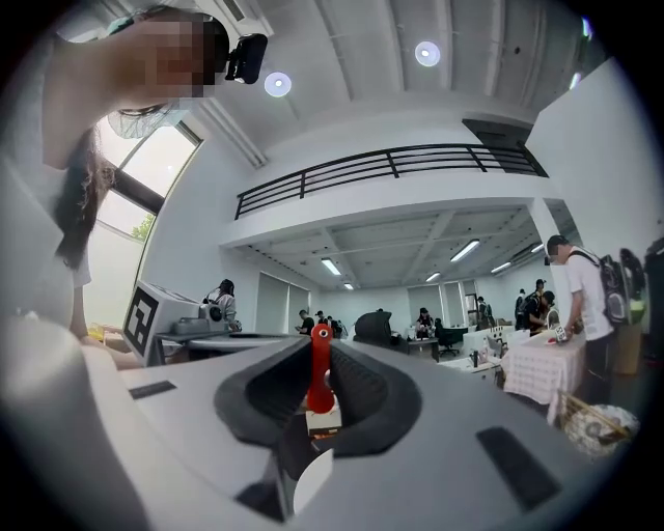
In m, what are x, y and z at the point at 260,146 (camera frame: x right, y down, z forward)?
(-1.643, -2.852, 3.092)

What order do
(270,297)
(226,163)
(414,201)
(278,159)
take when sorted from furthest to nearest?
(270,297) → (278,159) → (226,163) → (414,201)

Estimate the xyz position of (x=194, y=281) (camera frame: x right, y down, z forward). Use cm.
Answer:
(-215.1, 28.0, 204.8)

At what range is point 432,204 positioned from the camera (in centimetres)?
162.5

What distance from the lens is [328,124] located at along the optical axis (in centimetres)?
273.2

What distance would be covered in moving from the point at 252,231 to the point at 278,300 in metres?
2.446

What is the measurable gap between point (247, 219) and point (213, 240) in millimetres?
758

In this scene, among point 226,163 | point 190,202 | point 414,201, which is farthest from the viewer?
point 226,163

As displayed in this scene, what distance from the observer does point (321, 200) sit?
6.811ft

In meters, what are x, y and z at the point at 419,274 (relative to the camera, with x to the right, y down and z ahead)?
(2.842, 0.319, 4.480)

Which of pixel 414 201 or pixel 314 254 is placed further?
pixel 314 254

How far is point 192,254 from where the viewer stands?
204.8cm

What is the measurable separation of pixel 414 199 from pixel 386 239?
4.471 ft

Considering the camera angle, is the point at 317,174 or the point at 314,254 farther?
the point at 314,254

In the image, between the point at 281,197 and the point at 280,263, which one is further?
the point at 280,263

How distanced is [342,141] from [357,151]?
0.528 metres

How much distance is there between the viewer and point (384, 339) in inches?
30.17

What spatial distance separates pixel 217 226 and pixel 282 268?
2.166m

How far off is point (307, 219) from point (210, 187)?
2113 mm

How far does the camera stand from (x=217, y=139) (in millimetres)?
2323

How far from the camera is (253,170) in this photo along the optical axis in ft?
11.111

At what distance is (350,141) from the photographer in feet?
8.626

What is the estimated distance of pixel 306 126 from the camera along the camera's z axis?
107.91 inches
